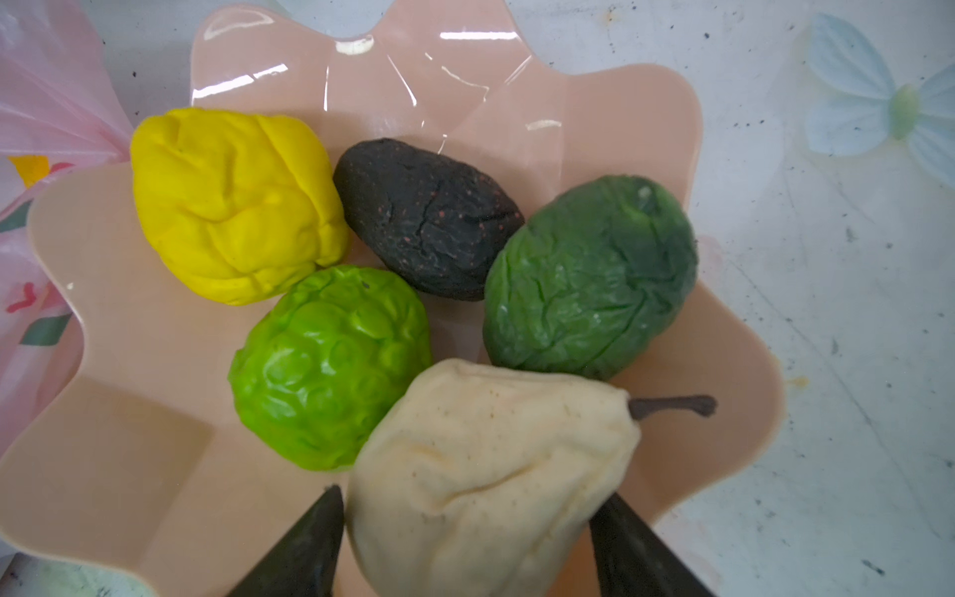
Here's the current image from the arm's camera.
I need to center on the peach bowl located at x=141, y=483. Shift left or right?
left
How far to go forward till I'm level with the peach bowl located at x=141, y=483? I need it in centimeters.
2.4 cm
